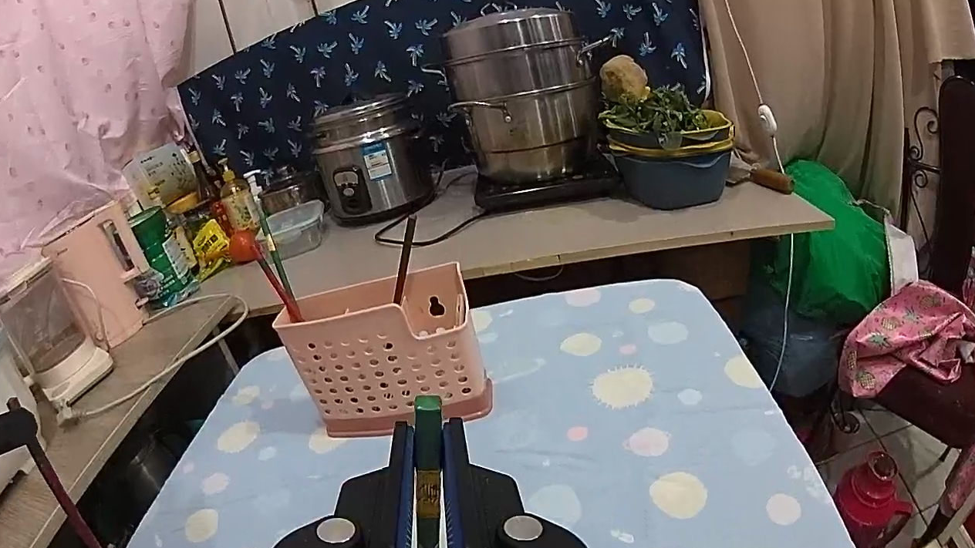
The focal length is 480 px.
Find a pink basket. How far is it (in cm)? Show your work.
Position in the image: (364, 355)
Endpoints: (301, 378), (476, 336)
Size in the image = sqrt((476 - 301)**2 + (378 - 336)**2) = 180 px
Real size ~ 18.4 cm
Depth = focal length * real size / size in the image = 480 * 18.4 / 180 = 49.1 cm
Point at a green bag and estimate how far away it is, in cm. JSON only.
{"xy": [840, 283], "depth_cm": 66.3}
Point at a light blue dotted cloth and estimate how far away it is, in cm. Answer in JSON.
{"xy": [634, 425], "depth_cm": 40.0}
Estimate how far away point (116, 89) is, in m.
0.942
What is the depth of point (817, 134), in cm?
87.1
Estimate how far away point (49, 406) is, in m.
0.625
